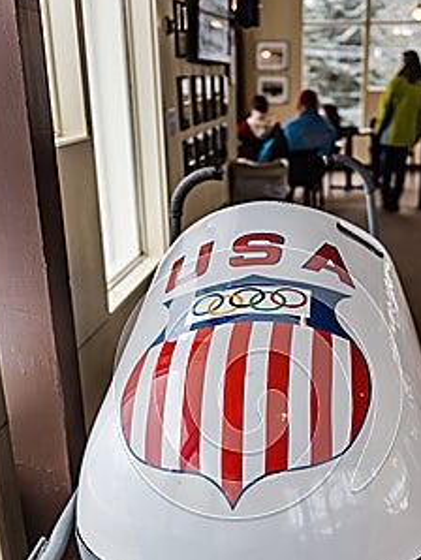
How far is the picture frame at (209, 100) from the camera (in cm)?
475.4
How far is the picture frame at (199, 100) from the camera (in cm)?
443.0
